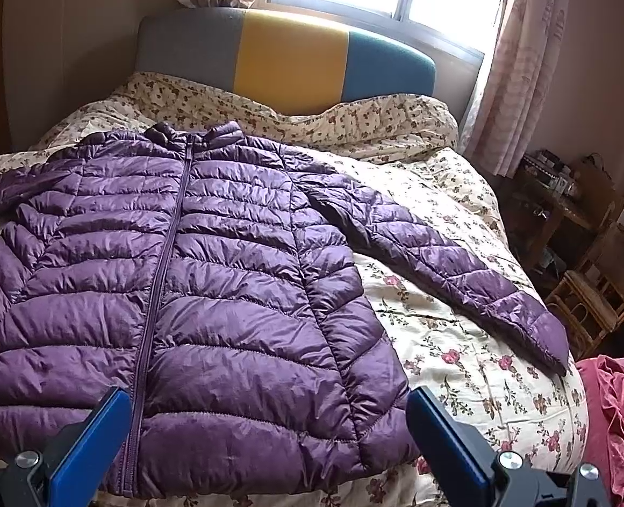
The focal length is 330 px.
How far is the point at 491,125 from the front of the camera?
50.84 inches

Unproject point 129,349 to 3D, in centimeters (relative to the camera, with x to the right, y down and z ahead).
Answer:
(-13.7, 7.0, 21.5)

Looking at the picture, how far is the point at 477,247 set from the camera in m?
0.549

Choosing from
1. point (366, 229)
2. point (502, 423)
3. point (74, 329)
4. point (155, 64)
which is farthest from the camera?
point (155, 64)

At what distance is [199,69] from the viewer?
38.66 inches

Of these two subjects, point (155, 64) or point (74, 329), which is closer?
point (74, 329)

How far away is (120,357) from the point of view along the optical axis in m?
0.204

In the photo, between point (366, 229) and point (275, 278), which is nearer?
point (275, 278)

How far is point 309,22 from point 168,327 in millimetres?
1196

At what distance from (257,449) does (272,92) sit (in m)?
1.119

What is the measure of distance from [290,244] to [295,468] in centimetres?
24.4

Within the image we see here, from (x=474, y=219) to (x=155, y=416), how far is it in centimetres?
67.4

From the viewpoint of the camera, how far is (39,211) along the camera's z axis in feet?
1.034

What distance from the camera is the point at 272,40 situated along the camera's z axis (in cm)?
98.5

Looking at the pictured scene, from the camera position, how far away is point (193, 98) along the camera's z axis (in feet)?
3.264

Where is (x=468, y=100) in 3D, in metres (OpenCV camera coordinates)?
(0.788, -0.773, 1.384)

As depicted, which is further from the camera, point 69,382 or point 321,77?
point 321,77

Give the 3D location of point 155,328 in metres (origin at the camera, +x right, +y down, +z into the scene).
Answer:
(-0.126, 0.058, 0.240)

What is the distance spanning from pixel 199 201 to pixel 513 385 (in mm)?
454

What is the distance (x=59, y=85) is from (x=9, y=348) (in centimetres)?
167.6

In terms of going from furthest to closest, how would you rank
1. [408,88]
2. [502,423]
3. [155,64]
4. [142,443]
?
[408,88], [155,64], [502,423], [142,443]

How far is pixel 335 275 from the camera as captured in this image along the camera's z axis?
0.349 metres

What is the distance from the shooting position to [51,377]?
0.163 metres
